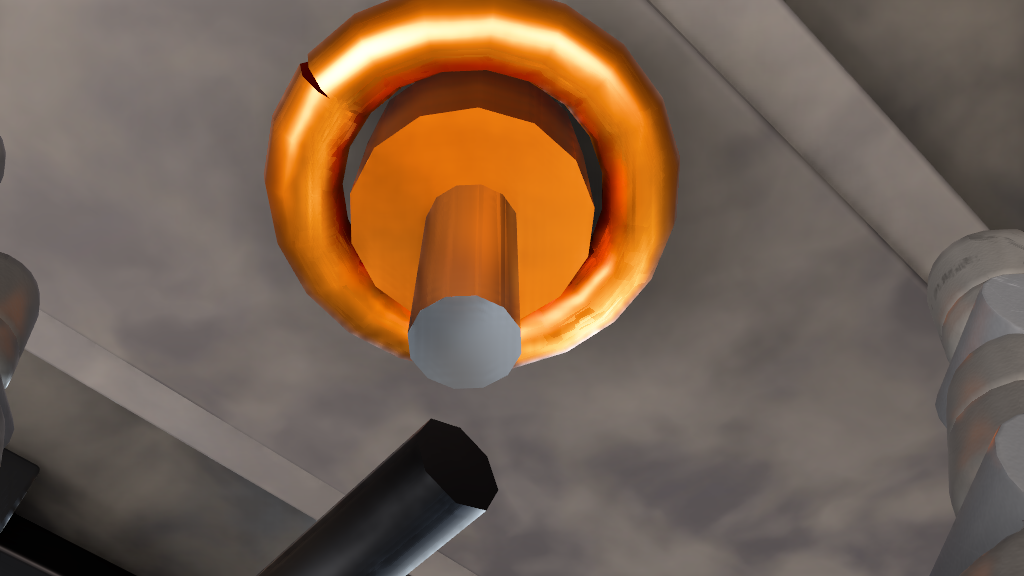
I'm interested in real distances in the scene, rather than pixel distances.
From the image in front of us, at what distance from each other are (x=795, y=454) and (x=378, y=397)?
0.398ft

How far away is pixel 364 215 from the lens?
16.9cm

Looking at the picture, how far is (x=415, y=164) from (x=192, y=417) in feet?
0.427

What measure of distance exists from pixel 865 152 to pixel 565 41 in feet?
0.308

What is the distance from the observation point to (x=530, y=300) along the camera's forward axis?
7.05 inches

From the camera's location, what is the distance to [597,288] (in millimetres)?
185

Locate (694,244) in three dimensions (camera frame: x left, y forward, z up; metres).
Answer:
(-0.045, 0.217, 0.011)

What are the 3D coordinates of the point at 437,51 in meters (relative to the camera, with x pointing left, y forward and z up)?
(0.013, 0.158, 0.043)

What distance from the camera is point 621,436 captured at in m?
0.249

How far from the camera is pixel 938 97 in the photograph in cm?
22.3

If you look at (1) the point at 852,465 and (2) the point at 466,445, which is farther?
(1) the point at 852,465

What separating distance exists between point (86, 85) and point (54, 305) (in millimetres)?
62

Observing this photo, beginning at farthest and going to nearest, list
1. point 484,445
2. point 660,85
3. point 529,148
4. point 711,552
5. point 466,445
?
1. point 711,552
2. point 484,445
3. point 660,85
4. point 529,148
5. point 466,445

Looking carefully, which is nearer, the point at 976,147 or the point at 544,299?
the point at 544,299

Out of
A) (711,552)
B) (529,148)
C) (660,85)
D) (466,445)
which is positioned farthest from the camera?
(711,552)

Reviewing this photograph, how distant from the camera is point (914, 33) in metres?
0.215

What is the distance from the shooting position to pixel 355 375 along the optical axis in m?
0.237

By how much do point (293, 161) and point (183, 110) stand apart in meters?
0.046

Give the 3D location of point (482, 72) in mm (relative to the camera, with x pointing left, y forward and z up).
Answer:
(6, 175, 43)

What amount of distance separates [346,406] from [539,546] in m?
0.078

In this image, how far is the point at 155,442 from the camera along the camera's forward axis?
0.918 feet

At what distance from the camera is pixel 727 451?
0.253 metres
